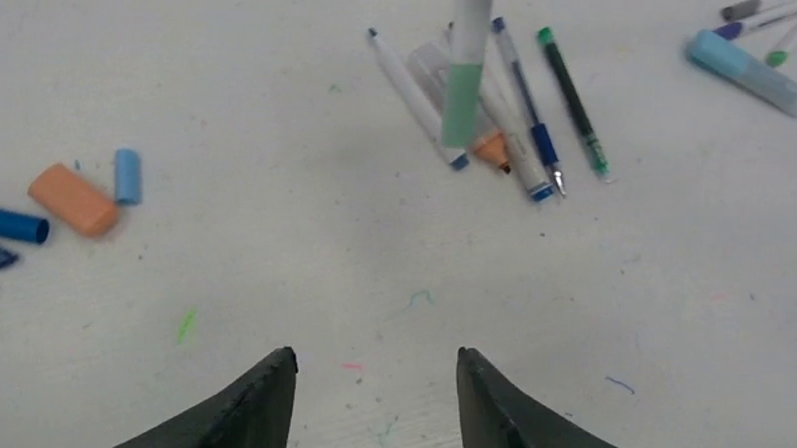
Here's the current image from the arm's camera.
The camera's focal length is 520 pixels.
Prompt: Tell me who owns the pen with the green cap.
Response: I can't tell who owns it from the photo.

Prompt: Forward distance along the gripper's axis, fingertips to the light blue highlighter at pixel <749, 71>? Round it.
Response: 31 centimeters

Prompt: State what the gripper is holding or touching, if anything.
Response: The gripper's fingers are open and don't appear to be holding or touching anything.

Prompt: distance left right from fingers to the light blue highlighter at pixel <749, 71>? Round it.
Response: Right by 28 centimeters

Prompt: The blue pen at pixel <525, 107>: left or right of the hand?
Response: Right

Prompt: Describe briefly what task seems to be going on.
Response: Probably picking up or sorting pens and markers

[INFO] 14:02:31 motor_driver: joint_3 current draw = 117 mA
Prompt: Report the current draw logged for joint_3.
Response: 117 mA

